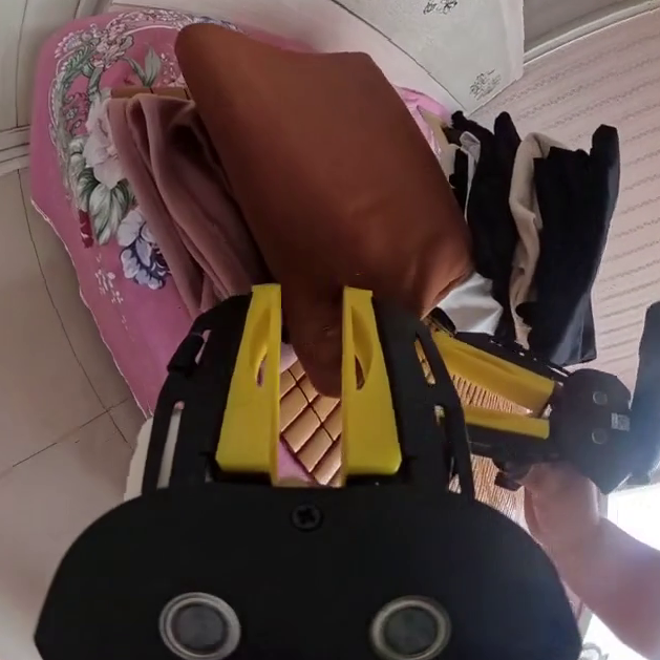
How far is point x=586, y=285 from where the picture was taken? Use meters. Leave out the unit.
0.272
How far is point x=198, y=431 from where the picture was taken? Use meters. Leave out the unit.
0.069
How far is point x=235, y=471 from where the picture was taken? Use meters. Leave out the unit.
0.064
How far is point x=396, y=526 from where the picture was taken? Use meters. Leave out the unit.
0.050
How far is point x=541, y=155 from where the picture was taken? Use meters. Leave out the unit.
0.306
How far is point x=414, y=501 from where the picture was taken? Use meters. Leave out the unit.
0.054
